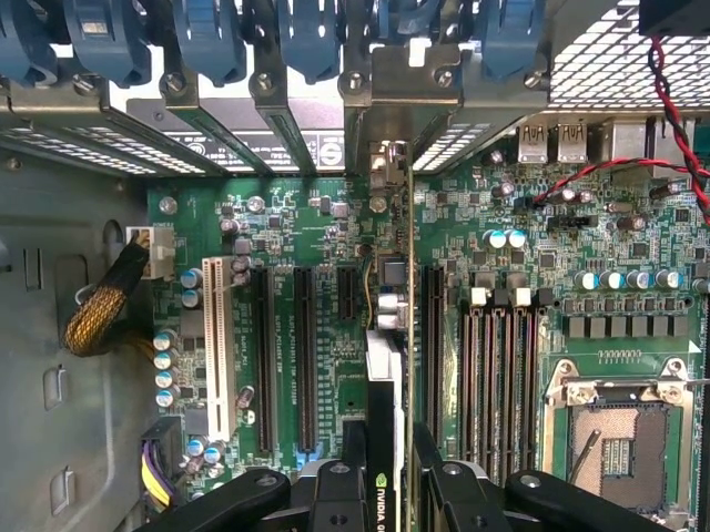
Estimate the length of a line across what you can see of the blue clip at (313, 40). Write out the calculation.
Actual size ≈ 1.2 cm
Edges: (279, 43), (337, 38)
Apparent size = √((337 − 279)² + (43 − 38)²) = 58 px
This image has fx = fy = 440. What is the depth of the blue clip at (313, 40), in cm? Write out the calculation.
Distance from the camera = focal length × actual size / apparent size = 440 × 1.2 / 58 = 9.1 cm
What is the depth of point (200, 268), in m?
0.211
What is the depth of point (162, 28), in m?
0.092
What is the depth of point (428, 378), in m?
0.214
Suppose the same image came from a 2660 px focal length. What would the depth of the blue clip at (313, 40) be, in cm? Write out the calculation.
Distance from the camera = focal length × actual size / apparent size = 2660 × 1.2 / 58 = 55.0 cm
